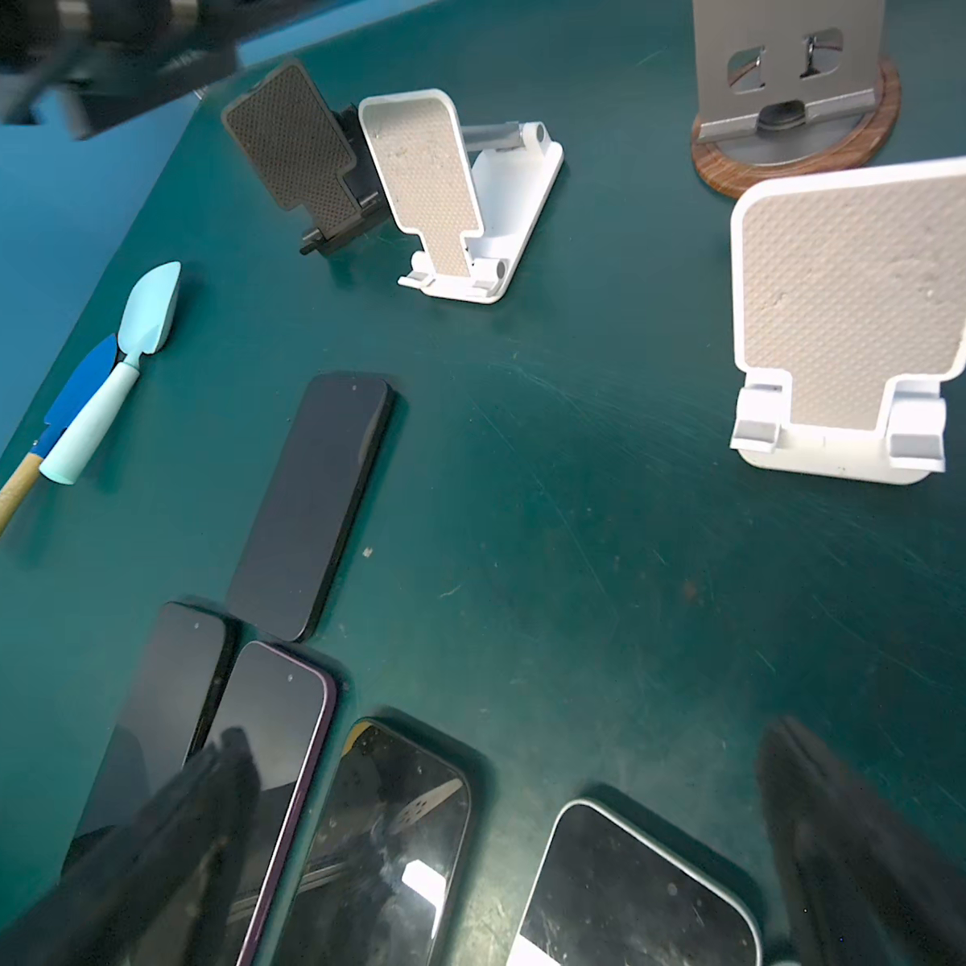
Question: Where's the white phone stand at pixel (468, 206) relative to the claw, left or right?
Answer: Left, judging by the image.

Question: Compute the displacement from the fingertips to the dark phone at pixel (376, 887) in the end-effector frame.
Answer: Travel 4.7 cm left, 16.3 cm down and 6.0 cm forward.

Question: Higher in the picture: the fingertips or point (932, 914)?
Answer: The fingertips are higher in the picture.

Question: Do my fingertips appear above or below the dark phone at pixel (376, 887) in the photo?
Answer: The fingertips appear above the dark phone at pixel (376, 887) in the photo.

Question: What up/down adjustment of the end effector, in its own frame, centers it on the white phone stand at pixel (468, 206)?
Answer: The up/down move of the end effector in its own frame that lines it up with the white phone stand at pixel (468, 206) is 6.3 cm up.

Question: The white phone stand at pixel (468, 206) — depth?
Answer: Depth: 29.0 cm.

